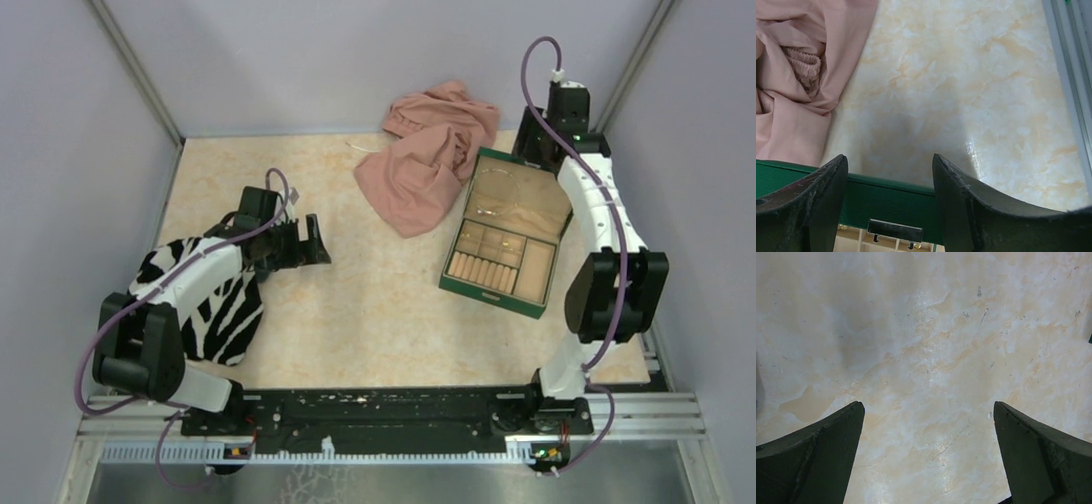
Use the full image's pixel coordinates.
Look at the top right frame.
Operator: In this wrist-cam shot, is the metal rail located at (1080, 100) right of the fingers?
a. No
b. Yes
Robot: b.
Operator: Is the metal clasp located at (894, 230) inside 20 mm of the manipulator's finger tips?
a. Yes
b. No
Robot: b.
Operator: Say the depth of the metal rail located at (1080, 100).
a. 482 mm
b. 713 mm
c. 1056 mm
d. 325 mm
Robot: d.
